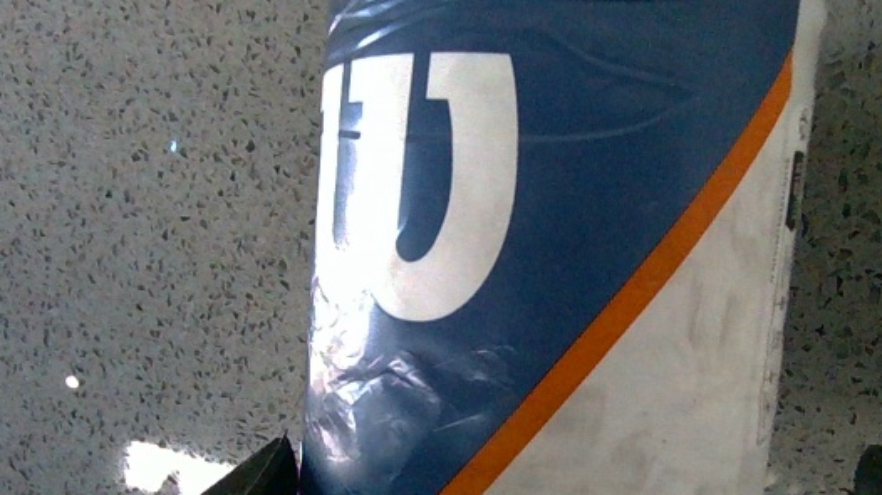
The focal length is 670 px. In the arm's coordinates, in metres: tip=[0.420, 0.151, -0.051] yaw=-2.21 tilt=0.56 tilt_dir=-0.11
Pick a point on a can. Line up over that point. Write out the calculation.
Can: at (559, 287)
Spot straight below the gripper: (561, 461)
Error right in the picture ≈ 0.005 m
Error up in the picture ≈ 0.026 m
Picture right, in the arm's axes = (cos(yaw), sin(yaw)) = (cos(-2.21), sin(-2.21)) = (-0.597, -0.803)
Picture up, in the arm's axes = (-sin(yaw), cos(yaw)) = (0.803, -0.597)
Move = error right · picture right + error up · picture up = 0.005 · (-0.597, -0.803) + 0.026 · (0.803, -0.597) = (0.018, -0.020) m
New position = tip + move = (0.420, 0.151) + (0.018, -0.020) = (0.438, 0.131) m
Length of the move = √(0.018² + (-0.020)²) = 0.027 m
Lined up before moving (within 0.02 m)? 0.027 ≥ 0.02, so no
